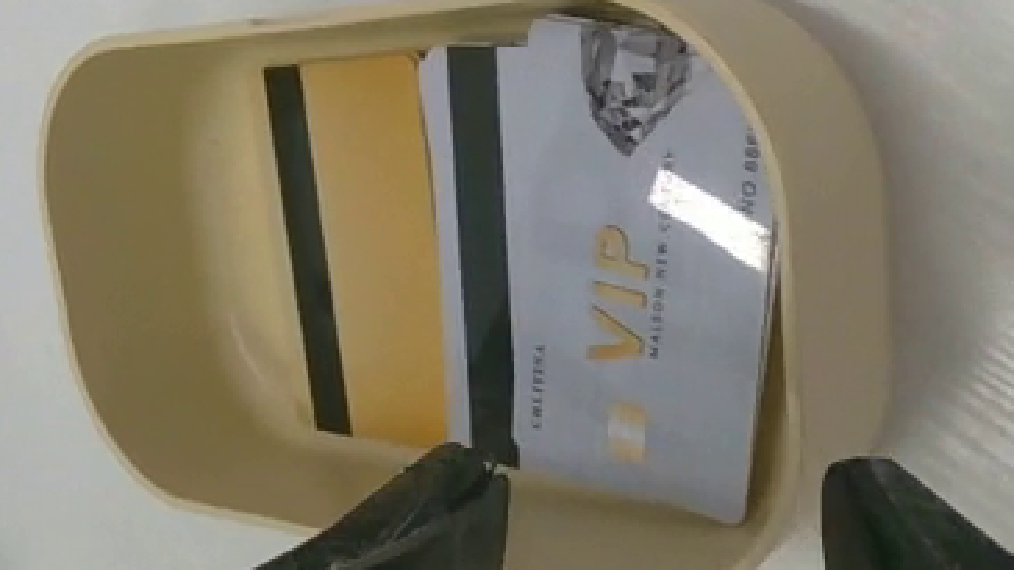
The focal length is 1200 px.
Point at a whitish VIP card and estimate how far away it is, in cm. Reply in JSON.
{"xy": [595, 148], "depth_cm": 22.1}
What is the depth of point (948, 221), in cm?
20.1
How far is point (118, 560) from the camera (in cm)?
36.8
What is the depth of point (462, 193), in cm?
24.3
